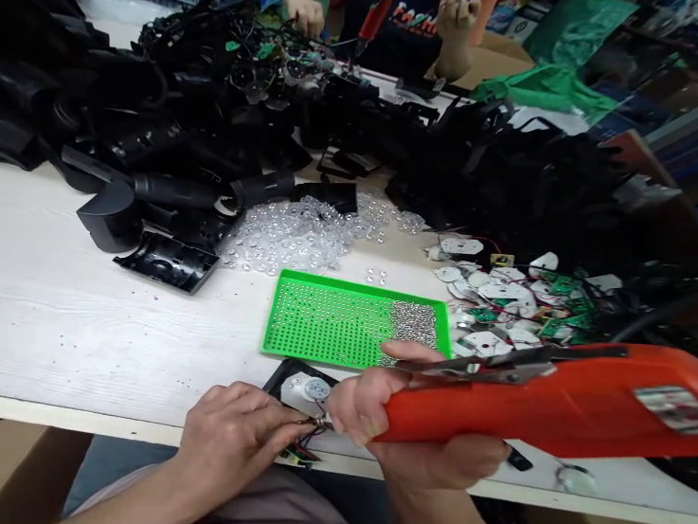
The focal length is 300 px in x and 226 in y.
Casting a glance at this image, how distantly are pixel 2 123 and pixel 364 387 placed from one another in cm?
59.6

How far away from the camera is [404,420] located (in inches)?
6.82

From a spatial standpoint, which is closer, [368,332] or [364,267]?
[368,332]

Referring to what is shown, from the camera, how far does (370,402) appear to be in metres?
0.177

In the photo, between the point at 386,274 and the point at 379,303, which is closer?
the point at 379,303

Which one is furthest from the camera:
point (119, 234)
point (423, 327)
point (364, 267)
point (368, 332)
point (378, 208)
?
point (378, 208)

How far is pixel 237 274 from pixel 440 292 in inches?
13.16

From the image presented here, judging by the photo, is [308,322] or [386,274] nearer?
[308,322]

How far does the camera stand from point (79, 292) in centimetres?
29.8

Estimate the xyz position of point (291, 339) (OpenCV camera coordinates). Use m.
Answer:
(-0.071, 0.130, 0.368)

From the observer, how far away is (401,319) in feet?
1.507

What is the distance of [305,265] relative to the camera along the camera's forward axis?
43.2cm

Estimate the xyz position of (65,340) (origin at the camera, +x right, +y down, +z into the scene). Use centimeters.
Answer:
(-31.1, 11.5, 26.1)

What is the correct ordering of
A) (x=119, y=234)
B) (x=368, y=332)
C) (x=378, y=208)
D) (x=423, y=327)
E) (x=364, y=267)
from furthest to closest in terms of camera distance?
1. (x=378, y=208)
2. (x=364, y=267)
3. (x=423, y=327)
4. (x=368, y=332)
5. (x=119, y=234)

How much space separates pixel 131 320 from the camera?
0.304 m

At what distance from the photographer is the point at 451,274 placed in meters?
0.550

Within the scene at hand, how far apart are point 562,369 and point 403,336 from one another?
32.0 cm

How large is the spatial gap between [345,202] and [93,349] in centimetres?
47.9

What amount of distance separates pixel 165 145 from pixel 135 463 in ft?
1.849

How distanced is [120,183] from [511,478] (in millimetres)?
645

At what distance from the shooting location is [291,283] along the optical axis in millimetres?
414

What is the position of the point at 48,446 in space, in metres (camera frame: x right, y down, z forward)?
(-0.406, 0.339, 0.301)

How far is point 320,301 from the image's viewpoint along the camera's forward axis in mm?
420
